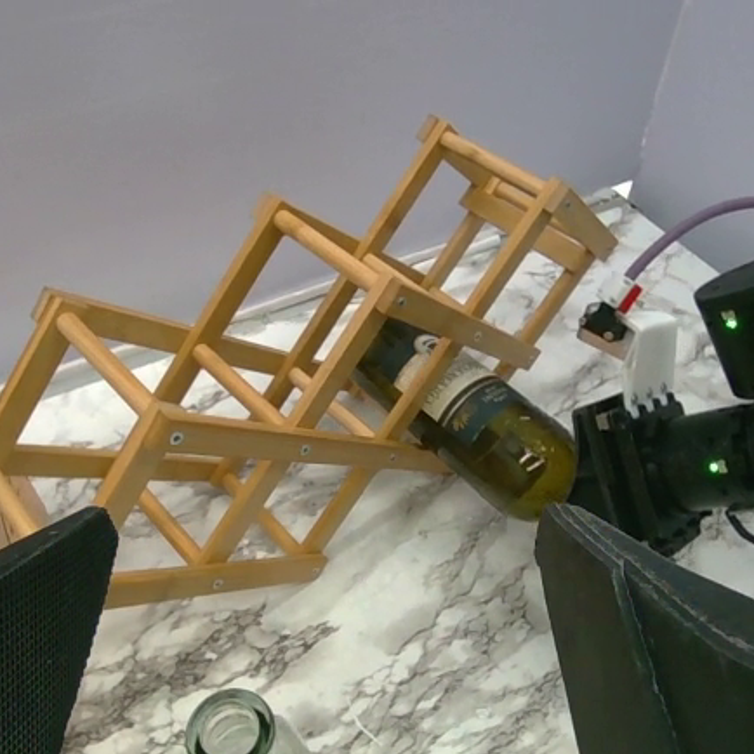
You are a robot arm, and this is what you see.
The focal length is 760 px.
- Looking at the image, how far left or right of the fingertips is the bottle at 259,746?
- Relative to the jaws, the side-to-side position of the bottle at 259,746 is 2.6 cm left.
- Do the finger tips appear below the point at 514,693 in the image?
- No.
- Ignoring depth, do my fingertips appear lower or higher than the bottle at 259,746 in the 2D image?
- The fingertips are higher in the 2D image.
